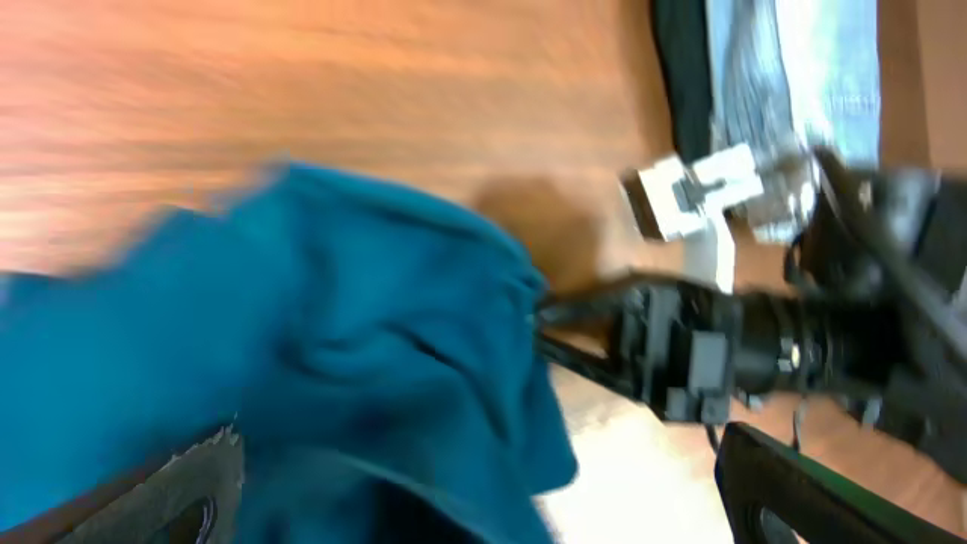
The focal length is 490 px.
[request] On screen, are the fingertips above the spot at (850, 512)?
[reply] Yes.
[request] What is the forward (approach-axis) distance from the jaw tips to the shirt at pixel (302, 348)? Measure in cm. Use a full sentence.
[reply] Projected onto the approach axis, the distance from the fingertips to the shirt at pixel (302, 348) comes to 11.8 centimeters.
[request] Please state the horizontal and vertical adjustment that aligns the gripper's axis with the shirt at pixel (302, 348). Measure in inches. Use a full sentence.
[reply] The gripper should go 3.3 inches to the left and 2.3 inches down.
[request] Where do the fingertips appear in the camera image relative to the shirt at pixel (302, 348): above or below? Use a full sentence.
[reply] In the camera image, the fingertips are below the shirt at pixel (302, 348).
